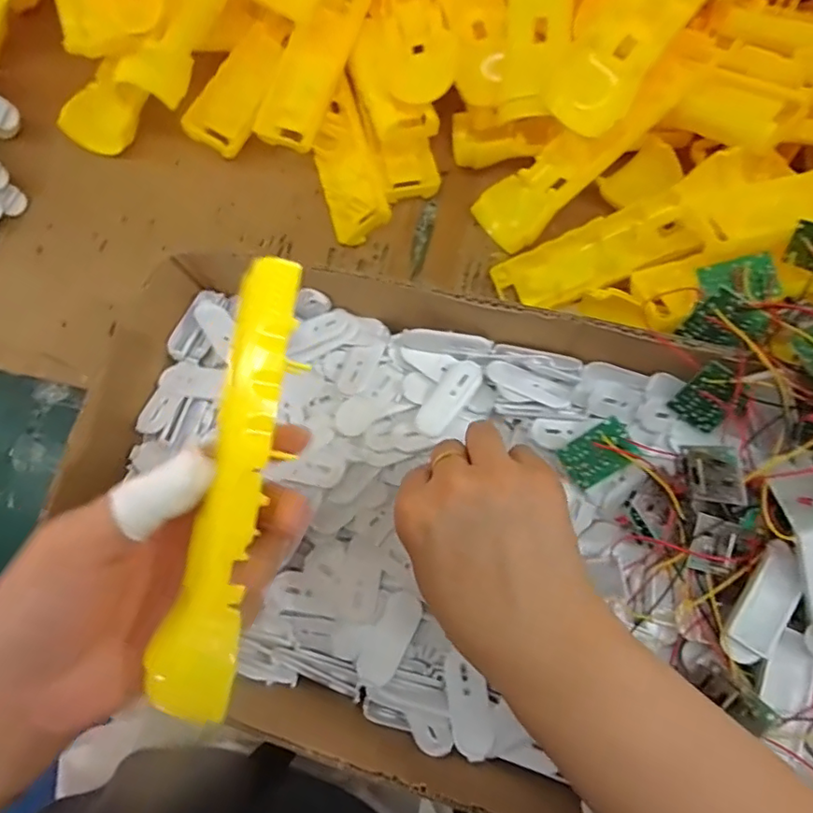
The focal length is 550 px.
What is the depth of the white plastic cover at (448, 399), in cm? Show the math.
Edge pixels: (473, 361), (423, 435)
Actual span ≈ 5.0 cm
Span in the image = √((473 - 423)² + (435 - 361)²) = 89 px
Distance from the camera = focal length · actual span / span in the image = 550 · 5.0 / 89 = 30.9 cm
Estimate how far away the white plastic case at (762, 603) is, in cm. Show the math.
Edge pixels: (793, 551), (733, 660)
Actual span ≈ 5.8 cm
Span in the image = √((793 - 733)² + (660 - 551)²) = 124 px
Distance from the camera = focal length · actual span / span in the image = 550 · 5.8 / 124 = 25.7 cm
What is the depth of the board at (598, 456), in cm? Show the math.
Edge pixels: (565, 473), (629, 435)
Actual span ≈ 3.8 cm
Span in the image = √((629 - 565)² + (473 - 435)²) = 74 px
Distance from the camera = focal length · actual span / span in the image = 550 · 3.8 / 74 = 28.2 cm
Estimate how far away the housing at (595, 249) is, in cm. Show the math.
Edge pixels: (499, 295), (684, 216)
Actual span ≈ 13.0 cm
Span in the image = √((684 - 499)² + (295 - 216)²) = 201 px
Distance from the camera = focal length · actual span / span in the image = 550 · 13.0 / 201 = 35.6 cm
